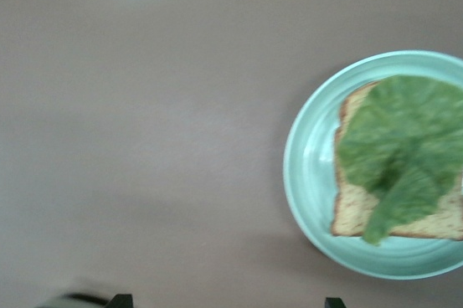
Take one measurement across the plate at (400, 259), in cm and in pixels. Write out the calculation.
Real span ≈ 19.8 cm
Edges: (398, 51), (398, 279)
Span in pixels = 279 − 51 = 228 px
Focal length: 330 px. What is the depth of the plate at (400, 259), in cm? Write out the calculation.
Distance = focal length × real span / span in pixels = 330 × 19.8 / 228 = 28.7 cm
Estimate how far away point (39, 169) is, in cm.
38.9
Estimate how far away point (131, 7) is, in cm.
34.7
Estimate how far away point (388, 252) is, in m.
0.306
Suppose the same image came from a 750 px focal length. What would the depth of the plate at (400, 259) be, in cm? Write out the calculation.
Distance = focal length × real span / span in pixels = 750 × 19.8 / 228 = 65.1 cm
